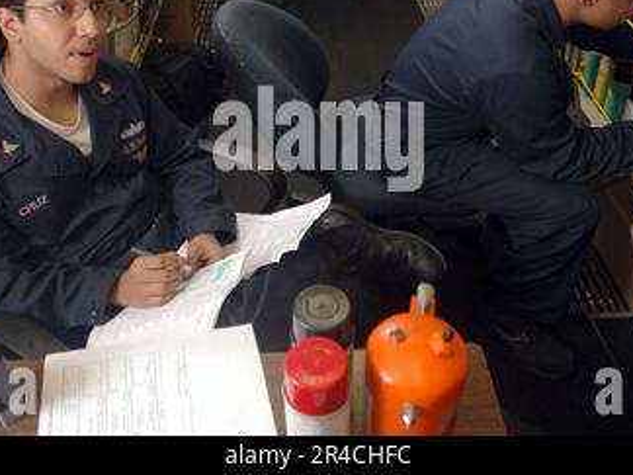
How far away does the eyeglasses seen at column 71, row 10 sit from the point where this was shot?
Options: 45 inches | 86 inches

45 inches

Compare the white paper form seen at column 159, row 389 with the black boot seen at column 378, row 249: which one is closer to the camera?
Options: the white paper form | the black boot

the white paper form

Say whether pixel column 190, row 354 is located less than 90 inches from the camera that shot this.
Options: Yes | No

Yes

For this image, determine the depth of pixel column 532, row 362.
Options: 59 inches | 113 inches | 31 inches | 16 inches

59 inches

